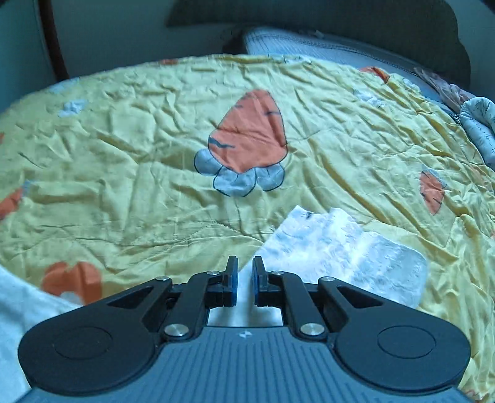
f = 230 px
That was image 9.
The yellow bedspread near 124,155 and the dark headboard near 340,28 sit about 1.25 meters from each other.
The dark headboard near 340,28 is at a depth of 0.87 meters.
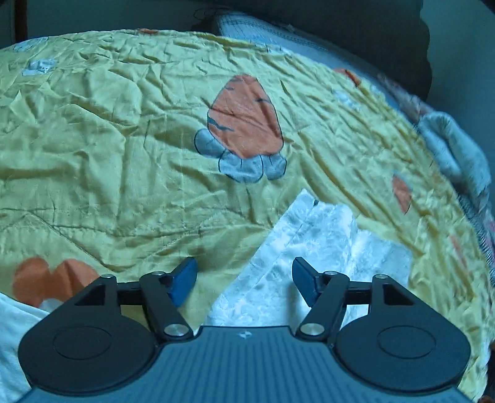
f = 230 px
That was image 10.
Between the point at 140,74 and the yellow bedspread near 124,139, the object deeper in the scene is the point at 140,74.
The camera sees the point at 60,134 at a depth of 0.16 meters.
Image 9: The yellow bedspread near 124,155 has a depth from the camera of 0.24 meters.
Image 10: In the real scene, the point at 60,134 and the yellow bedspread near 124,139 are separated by 0.07 meters, point to point.
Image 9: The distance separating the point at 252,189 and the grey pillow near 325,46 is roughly 0.84 meters.
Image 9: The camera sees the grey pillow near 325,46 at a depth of 0.71 meters.
